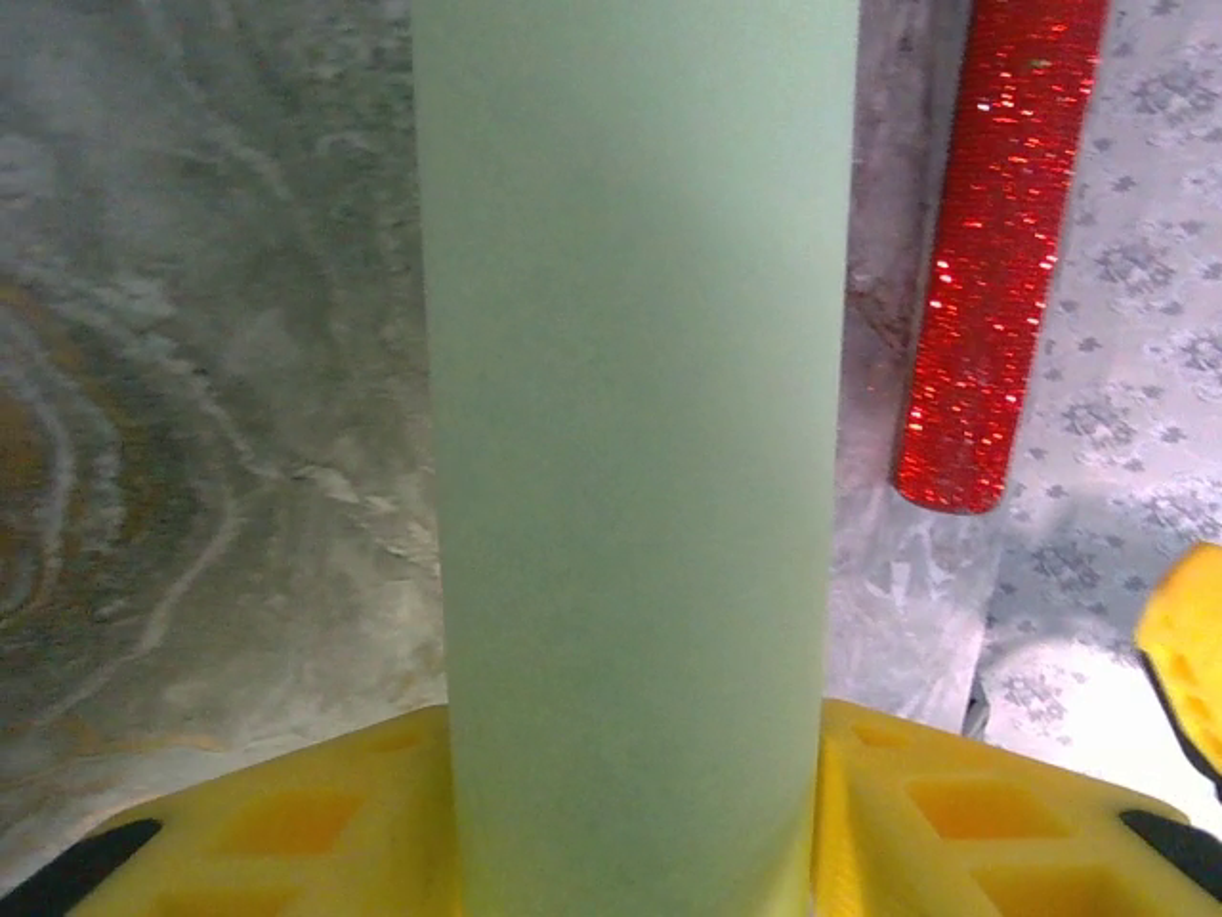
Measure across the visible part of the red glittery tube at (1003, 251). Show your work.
Real size ≈ 3.8 cm
Edge pixels: (935, 238), (1055, 262)
Apparent size = √((1055 - 935)² + (262 - 238)²) = 122 px
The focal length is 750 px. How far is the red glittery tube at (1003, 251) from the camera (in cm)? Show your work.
Depth = focal length × real size / apparent size = 750 × 3.8 / 122 = 23.4 cm
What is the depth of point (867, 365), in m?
0.25
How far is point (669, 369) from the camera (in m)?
0.05
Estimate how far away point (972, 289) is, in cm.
24.5
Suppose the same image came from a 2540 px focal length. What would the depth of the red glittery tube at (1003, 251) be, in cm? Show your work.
Depth = focal length × real size / apparent size = 2540 × 3.8 / 122 = 79.1 cm
